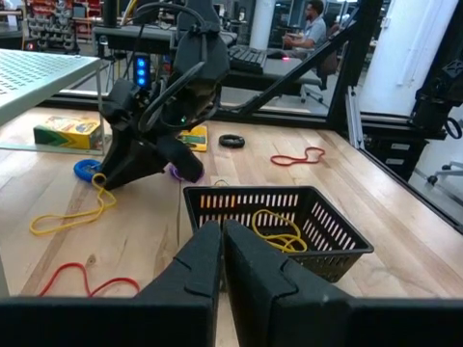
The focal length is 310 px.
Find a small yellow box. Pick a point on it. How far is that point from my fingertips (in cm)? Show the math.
Where the fingertips would meet: at (222, 231), depth ≈ 11.0 cm
Small yellow box: at (71, 133), depth ≈ 52.8 cm
Ahead = object depth − fingertip depth = 52.8 − 11.0 = 41.8 cm
Right of the fingertips ≈ -21.7 cm
Down from the fingertips ≈ -9.2 cm
Distance = √(ahead² + right² + down²) = √(41.8² + (-21.7)² + (-9.2)²) = 48.0 cm
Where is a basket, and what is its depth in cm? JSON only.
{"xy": [327, 261], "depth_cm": 27.2}
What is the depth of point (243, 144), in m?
0.617
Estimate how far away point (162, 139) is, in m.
0.381
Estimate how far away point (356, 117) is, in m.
0.709
